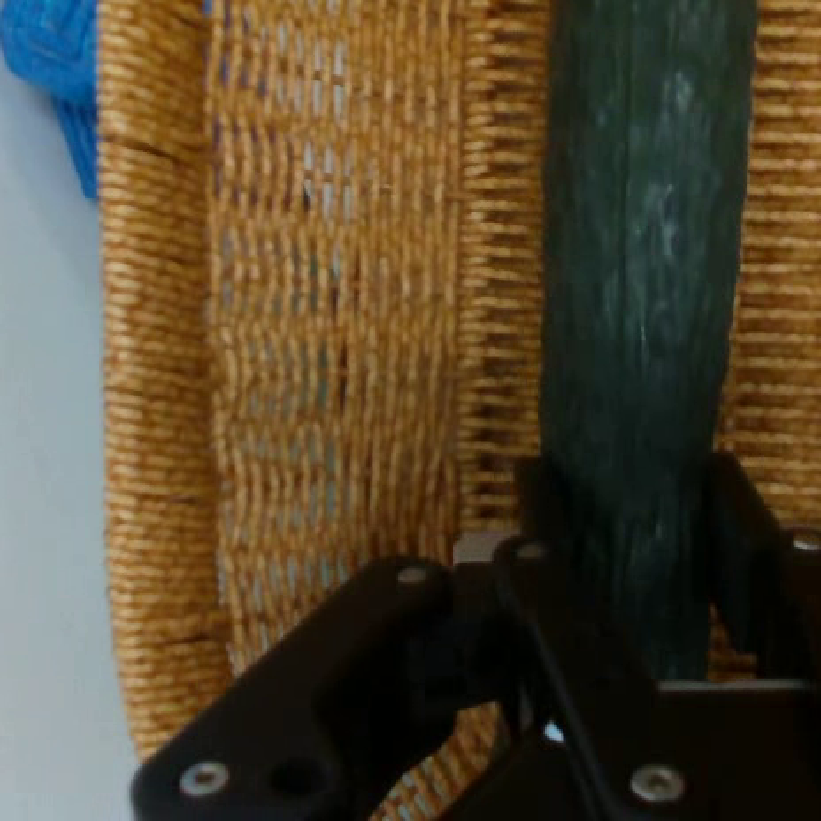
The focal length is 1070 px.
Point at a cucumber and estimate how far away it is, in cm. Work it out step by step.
Position in the image: (652, 55)
Opposite edges: (544, 317), (728, 325)
Span in the image = √((728 - 544)² + (325 - 317)²) = 184 px
Physical span ≈ 3.2 cm
Distance from the camera = focal length · physical span / span in the image = 1070 · 3.2 / 184 = 18.6 cm
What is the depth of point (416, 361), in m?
0.242
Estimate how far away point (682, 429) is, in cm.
18.1
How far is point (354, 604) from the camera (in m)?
0.139
